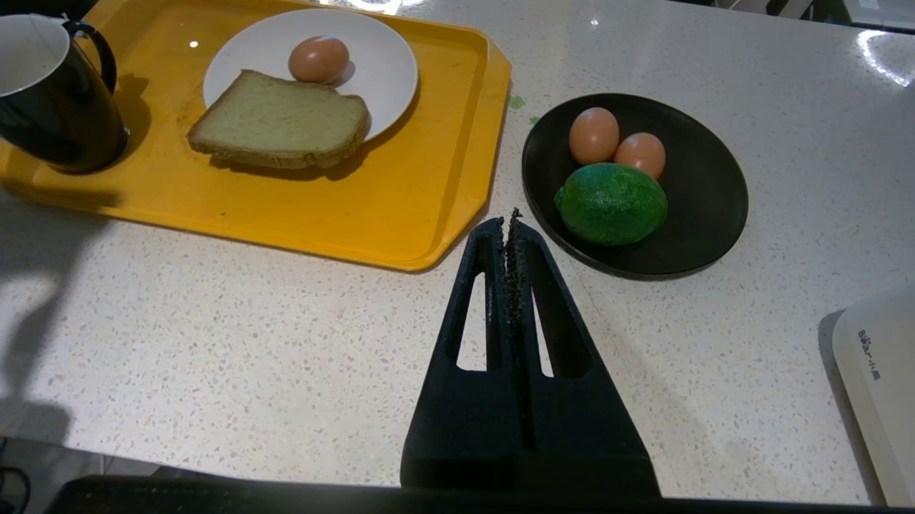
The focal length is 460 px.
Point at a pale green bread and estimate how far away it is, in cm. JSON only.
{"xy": [281, 123], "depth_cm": 40.3}
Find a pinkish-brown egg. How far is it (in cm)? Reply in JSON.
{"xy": [640, 152], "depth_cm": 38.4}
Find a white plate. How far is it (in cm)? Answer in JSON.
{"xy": [382, 81], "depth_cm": 45.2}
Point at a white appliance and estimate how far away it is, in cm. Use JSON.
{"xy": [875, 325], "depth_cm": 30.3}
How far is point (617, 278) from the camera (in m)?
0.382
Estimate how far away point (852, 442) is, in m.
0.327
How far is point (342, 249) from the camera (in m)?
0.373
